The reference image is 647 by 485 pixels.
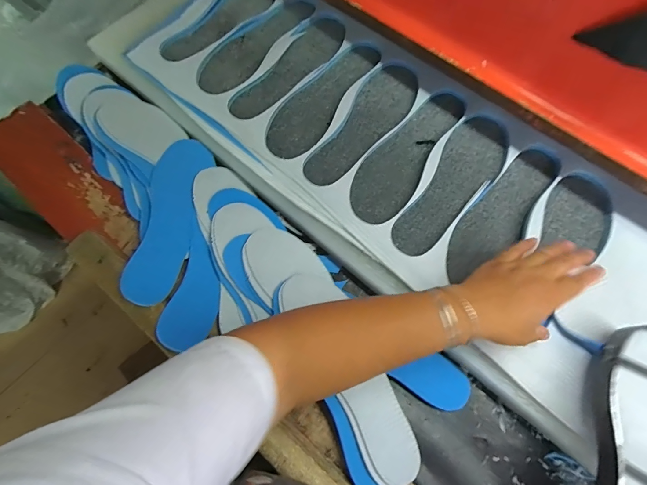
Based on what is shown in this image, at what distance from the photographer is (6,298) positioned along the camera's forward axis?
1174 mm

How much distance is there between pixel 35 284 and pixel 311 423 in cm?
130.4

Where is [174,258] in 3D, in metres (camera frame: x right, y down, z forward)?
(-0.197, 0.022, 0.463)

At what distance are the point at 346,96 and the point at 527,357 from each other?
1.449 feet

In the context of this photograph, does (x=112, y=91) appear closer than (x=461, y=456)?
No

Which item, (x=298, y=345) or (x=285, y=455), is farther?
(x=285, y=455)

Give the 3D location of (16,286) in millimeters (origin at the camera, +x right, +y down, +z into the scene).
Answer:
(-1040, 148, 1184)

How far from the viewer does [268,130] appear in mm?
545

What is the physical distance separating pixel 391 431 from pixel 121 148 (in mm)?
541

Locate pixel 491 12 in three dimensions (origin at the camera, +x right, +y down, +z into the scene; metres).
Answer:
(0.212, -0.291, 0.443)

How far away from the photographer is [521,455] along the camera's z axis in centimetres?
41.8

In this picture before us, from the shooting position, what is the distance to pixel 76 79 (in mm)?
555

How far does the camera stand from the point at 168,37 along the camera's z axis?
57.9cm

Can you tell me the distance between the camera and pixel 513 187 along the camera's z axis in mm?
507

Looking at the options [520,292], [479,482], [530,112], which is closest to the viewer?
[520,292]

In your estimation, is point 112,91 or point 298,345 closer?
point 298,345

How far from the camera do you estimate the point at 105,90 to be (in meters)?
0.553

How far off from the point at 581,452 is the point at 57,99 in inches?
34.16

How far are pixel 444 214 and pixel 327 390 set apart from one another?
298mm

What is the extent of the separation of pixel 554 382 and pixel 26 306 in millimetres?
1558

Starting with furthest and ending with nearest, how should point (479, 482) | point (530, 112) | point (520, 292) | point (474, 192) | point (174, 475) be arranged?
point (474, 192), point (530, 112), point (479, 482), point (520, 292), point (174, 475)

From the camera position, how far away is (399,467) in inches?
15.43

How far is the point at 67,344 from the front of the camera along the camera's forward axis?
135.1 cm
